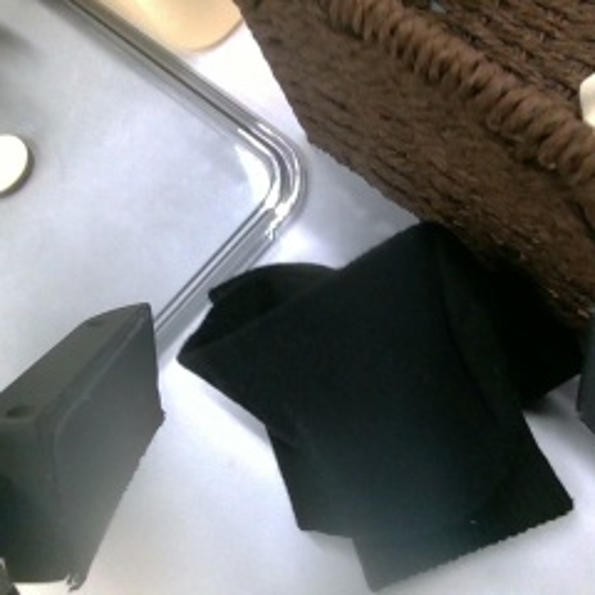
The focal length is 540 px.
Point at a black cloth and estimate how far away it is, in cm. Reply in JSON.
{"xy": [454, 328], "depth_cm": 17.0}
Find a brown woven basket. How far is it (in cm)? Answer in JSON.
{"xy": [430, 85], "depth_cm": 12.1}
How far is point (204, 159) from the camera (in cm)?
26.0
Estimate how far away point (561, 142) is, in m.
0.102
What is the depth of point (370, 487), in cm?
18.1
